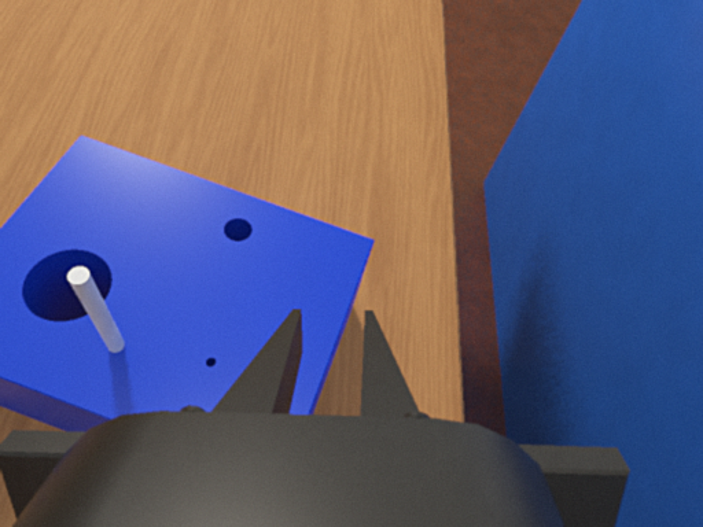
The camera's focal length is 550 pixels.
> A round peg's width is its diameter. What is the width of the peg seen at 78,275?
Around 0.6 centimeters.
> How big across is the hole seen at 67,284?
Around 3.4 centimeters.
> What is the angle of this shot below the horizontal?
Around 57 deg.
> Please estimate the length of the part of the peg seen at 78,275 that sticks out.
Around 5.4 centimeters.
